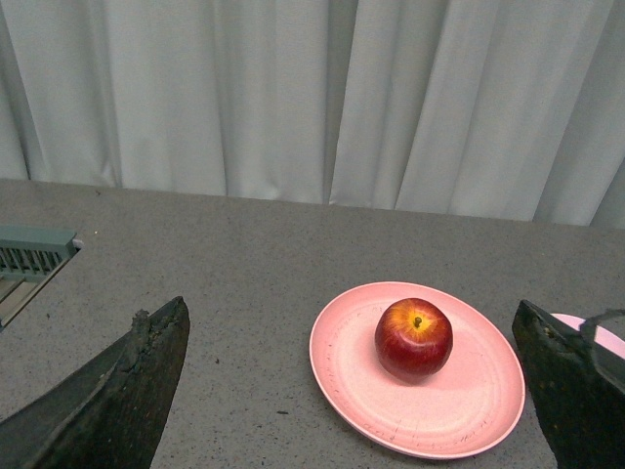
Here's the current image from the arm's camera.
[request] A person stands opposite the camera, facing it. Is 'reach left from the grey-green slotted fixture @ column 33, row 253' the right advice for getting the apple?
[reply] yes
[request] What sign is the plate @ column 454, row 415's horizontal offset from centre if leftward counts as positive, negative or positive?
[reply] negative
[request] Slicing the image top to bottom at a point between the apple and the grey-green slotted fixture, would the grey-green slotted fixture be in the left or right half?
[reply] left
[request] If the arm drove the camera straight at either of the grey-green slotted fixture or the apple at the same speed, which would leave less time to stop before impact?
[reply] the apple
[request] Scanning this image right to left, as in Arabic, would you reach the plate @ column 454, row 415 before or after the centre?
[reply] before
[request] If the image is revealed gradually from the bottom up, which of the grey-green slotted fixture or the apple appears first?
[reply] the apple
